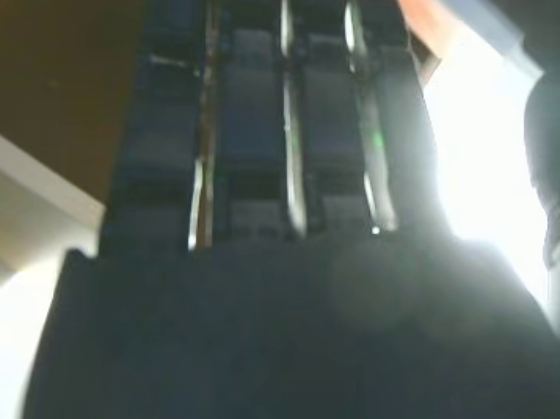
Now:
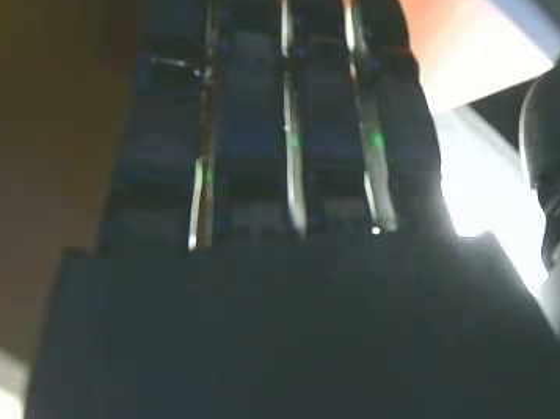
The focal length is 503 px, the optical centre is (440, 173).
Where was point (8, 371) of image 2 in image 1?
hidden
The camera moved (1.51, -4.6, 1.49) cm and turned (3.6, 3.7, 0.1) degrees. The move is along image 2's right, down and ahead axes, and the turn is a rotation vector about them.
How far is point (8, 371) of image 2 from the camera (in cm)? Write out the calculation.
In image 1: hidden, so can't triangulate
Depth: about 19.8 cm
